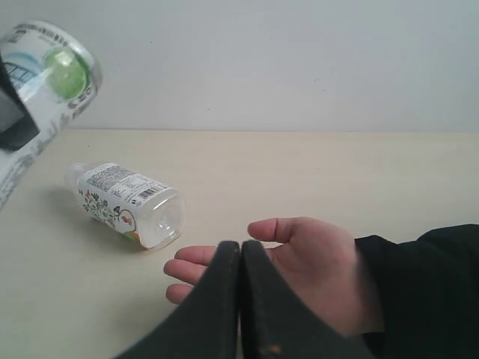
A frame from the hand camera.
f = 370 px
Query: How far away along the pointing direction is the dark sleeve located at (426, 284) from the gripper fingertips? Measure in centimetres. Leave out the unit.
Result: 8
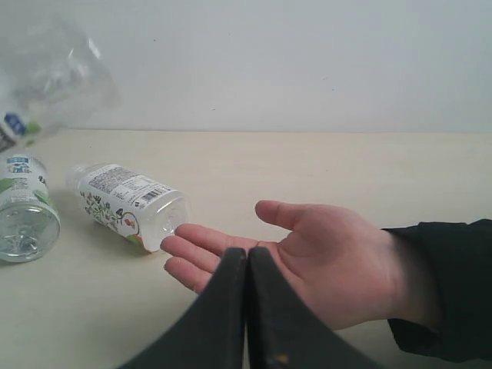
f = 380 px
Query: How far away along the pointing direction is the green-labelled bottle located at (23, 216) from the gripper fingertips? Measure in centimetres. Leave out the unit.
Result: 25
